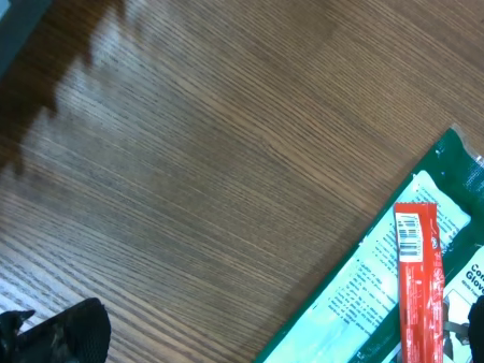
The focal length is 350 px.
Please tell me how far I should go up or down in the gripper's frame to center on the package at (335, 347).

Down: 0.122 m.

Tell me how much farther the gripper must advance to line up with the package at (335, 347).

0.093 m.

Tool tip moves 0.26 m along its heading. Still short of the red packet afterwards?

No.

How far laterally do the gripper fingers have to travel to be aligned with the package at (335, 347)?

Right: 0.029 m.

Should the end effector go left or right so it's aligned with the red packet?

Right.

